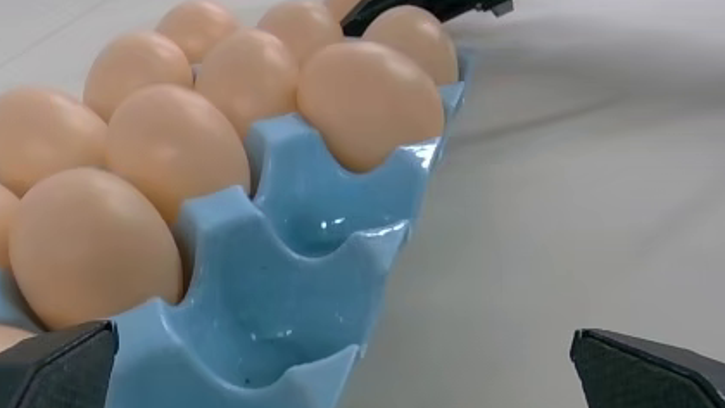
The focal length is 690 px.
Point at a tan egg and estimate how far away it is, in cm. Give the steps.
Location: (370, 99)
Opposite edges: (315, 126), (421, 71)
Span in pixels = √((421 − 315)² + (126 − 71)²) = 119 px
Physical span ≈ 3.8 cm
Distance from the camera = focal length × physical span ÷ span in pixels = 690 × 3.8 ÷ 119 = 22.0 cm
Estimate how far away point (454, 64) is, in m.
0.255
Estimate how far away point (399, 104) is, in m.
0.215
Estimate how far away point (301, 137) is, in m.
0.209
